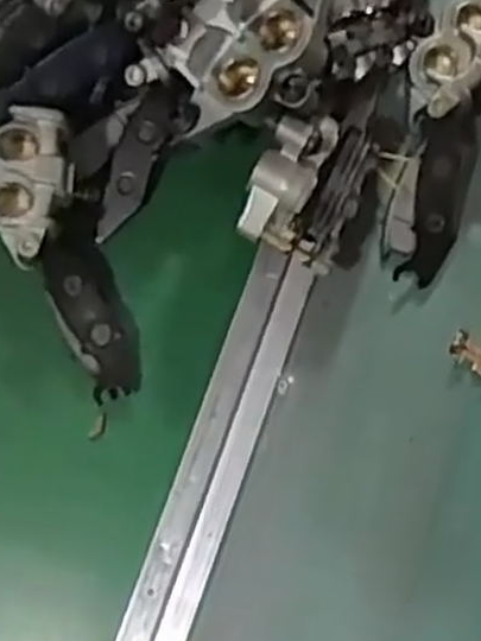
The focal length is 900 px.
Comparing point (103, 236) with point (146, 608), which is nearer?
point (146, 608)

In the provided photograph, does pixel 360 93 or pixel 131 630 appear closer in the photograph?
pixel 131 630

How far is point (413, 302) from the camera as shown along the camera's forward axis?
549 millimetres

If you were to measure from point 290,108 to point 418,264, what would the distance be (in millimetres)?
123

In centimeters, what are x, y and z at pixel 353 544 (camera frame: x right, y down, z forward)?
(6.8, 13.5, 53.5)

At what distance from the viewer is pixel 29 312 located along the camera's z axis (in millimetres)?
583

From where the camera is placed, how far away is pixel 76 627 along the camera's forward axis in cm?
52.4

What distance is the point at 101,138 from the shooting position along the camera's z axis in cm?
58.3

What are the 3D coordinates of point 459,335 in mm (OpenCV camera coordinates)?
(132, 9, 537)

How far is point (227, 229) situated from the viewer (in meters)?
0.576

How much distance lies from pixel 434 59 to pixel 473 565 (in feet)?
1.011

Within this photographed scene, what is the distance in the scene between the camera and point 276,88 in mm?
500

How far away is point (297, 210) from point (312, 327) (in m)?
0.073

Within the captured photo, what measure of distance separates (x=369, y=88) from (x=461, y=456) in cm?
23.7

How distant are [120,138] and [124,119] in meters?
0.012

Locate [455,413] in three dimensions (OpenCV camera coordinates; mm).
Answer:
(130, 56, 537)

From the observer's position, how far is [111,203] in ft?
1.897

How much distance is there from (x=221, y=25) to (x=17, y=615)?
34.9cm

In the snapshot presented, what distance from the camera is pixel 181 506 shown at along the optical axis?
52.5 centimetres

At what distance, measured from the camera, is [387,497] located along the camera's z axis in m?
0.539
